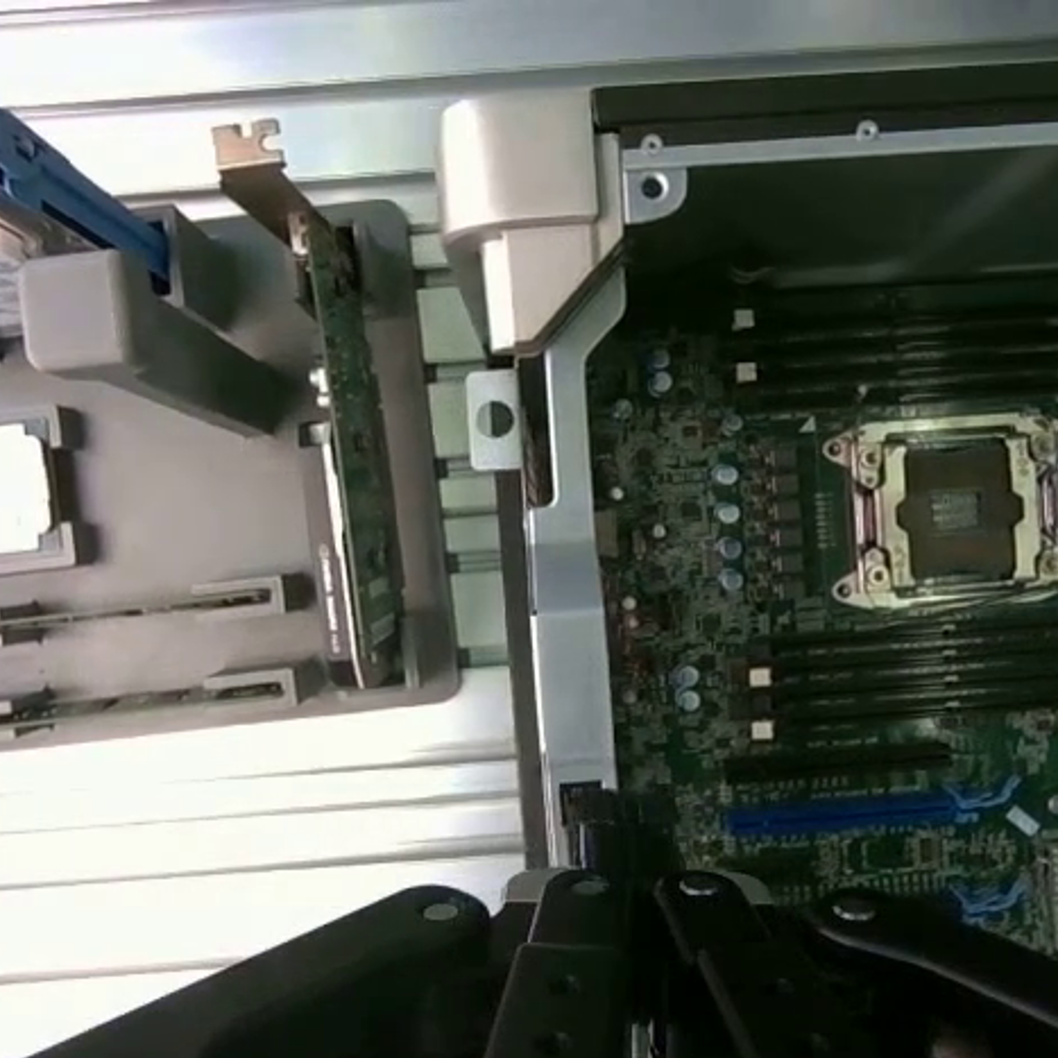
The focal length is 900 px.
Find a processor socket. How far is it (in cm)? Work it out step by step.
Pixel: (957, 492)
Edges: (948, 418), (960, 602)
Apparent size = sqrt((960 - 948)**2 + (602 - 418)**2) = 184 px
Physical size ~ 7.3 cm
Distance = focal length * physical size / apparent size = 900 * 7.3 / 184 = 35.7 cm
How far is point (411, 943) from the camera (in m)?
0.09
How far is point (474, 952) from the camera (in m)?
0.10
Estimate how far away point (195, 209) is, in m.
0.37
